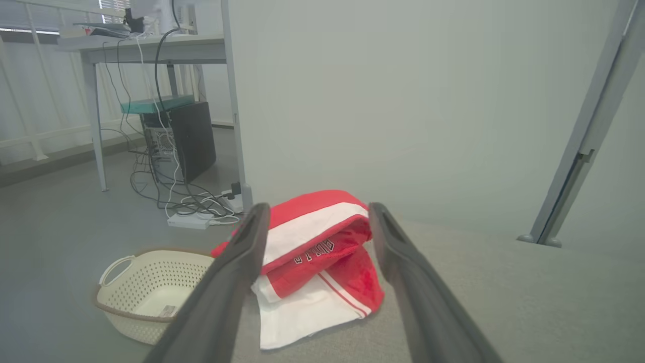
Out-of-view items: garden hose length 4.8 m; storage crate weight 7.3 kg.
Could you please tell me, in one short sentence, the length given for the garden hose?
The garden hose is listed as 4.8 m long.
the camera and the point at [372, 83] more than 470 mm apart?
yes
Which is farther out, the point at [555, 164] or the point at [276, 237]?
the point at [555, 164]
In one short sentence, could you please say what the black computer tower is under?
The black computer tower is under the desk.
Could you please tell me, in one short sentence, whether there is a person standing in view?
No, there is no person standing in view.
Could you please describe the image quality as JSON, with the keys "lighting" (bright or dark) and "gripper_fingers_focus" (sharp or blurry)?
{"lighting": "bright", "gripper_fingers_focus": "blurry"}
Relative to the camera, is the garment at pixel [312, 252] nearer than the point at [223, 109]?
yes
